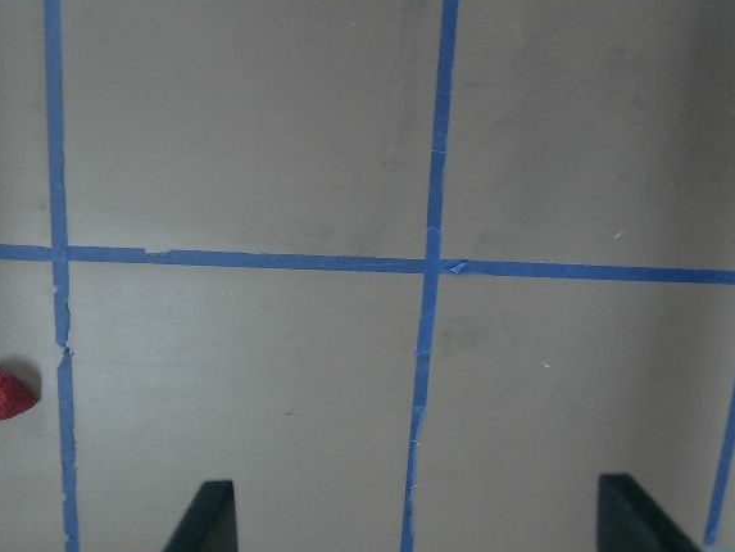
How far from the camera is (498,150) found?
38.6cm

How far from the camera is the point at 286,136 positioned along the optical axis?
0.376 m

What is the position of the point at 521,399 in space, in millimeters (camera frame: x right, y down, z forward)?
(109, 88, 422)

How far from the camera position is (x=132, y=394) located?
403 mm

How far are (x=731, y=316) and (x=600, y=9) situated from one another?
229mm

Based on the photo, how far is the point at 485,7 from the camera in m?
0.368

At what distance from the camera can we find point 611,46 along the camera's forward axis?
1.237 feet

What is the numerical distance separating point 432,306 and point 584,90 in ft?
0.557

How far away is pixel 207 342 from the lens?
39.9 centimetres

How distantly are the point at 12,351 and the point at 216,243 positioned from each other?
0.153 m

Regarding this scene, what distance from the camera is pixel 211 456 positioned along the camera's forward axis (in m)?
0.415

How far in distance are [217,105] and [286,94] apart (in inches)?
1.71

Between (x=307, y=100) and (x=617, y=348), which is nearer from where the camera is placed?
(x=307, y=100)

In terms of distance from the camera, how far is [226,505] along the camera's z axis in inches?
5.32

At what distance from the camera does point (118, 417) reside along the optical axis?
0.405 m

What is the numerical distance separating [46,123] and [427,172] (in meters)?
0.239

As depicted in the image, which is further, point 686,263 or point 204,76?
point 686,263

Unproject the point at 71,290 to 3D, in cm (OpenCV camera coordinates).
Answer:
(-19.2, 1.0, 38.6)

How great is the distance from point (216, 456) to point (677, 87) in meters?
0.395

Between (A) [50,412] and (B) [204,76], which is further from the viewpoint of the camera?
(A) [50,412]

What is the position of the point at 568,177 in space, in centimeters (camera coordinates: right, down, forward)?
(13.3, -6.5, 39.2)
